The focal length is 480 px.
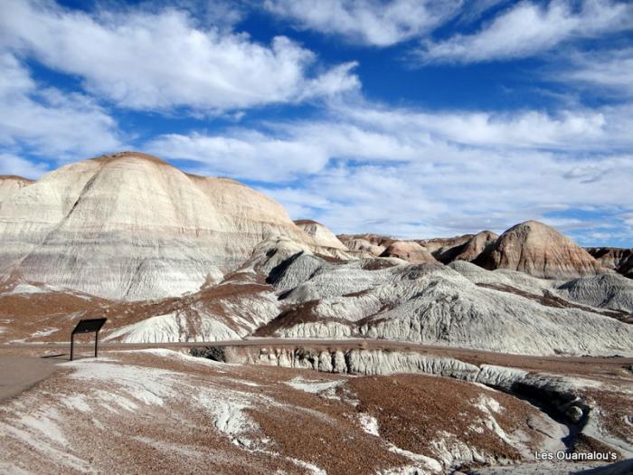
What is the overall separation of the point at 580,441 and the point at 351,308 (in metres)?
37.5

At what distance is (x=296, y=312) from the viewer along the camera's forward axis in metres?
57.3

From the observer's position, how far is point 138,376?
69.6ft

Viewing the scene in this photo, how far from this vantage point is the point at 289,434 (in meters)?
17.2

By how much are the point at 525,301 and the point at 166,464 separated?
54.4 m

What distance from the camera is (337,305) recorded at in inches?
2329

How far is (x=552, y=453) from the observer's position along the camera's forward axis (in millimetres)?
22156

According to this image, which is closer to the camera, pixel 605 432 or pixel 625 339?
pixel 605 432

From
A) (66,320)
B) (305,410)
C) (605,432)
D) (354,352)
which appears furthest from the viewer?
(66,320)

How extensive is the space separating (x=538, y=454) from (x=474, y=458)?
364 cm

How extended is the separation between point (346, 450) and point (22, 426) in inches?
405

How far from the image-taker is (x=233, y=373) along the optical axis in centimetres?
2733

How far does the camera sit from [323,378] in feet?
99.7

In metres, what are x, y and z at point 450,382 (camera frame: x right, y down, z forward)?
(7.84, 8.45, 27.97)

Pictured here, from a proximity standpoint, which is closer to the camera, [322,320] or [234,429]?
[234,429]

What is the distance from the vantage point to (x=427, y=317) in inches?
2151

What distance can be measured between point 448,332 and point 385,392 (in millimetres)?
30188

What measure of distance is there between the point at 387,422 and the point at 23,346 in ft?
103

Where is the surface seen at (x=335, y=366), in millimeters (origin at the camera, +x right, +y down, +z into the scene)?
(1662, 11056, 40938)

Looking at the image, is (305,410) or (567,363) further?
(567,363)

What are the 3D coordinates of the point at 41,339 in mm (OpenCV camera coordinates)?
(-25538, 9477, 44406)

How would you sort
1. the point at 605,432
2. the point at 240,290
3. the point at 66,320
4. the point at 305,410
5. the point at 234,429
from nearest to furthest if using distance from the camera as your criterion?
the point at 234,429 → the point at 305,410 → the point at 605,432 → the point at 66,320 → the point at 240,290

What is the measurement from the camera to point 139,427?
15.6m
